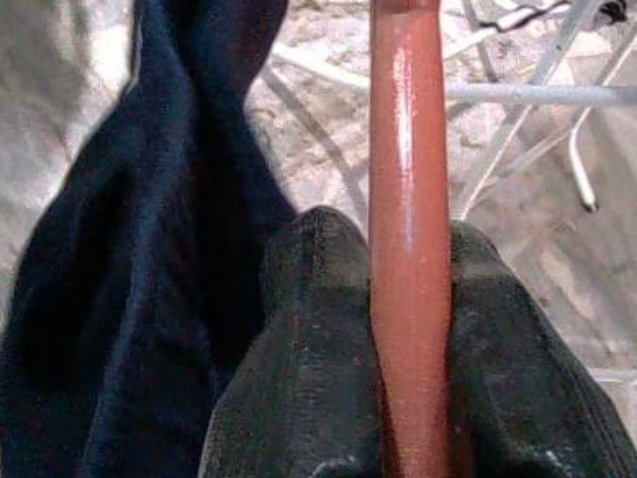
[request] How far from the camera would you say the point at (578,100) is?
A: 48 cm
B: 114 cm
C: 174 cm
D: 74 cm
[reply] D: 74 cm
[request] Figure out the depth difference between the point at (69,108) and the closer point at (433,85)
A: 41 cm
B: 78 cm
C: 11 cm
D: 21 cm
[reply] B: 78 cm
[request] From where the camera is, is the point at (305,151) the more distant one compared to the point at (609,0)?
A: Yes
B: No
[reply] A: Yes
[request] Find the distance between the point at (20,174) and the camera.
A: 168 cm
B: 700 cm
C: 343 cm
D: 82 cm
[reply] D: 82 cm
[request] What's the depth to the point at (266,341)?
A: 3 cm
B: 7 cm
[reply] B: 7 cm
